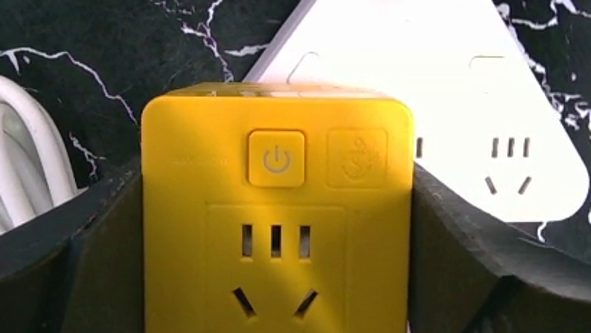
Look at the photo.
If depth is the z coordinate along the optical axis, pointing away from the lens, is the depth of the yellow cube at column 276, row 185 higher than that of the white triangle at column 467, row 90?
no

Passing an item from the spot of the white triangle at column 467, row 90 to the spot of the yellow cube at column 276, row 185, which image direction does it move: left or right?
left

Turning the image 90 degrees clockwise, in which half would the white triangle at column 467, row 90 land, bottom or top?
bottom

